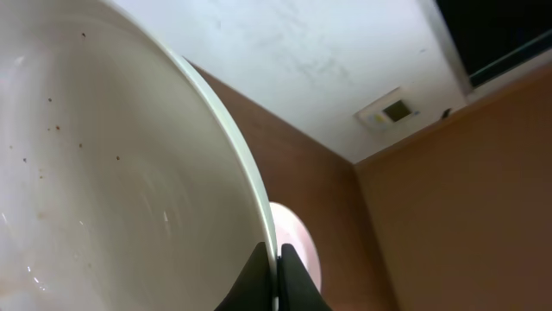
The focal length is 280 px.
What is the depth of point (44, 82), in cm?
13.6
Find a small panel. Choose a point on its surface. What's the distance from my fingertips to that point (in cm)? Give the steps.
Where the fingertips would meet: pixel (272, 257), depth ≈ 9.5 cm
Small panel: pixel (392, 110), depth ≈ 74.0 cm
Forward = object depth - fingertip depth = 74.0 - 9.5 = 64.5 cm
Right of the fingertips ≈ 31.7 cm
Down from the fingertips ≈ -15.2 cm
Distance = √(forward² + right² + down²) = √(64.5² + 31.7² + (-15.2)²) = 73.5 cm
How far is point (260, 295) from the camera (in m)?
0.061
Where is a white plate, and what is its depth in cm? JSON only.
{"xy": [112, 173], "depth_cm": 13.8}
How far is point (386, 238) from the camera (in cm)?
80.0
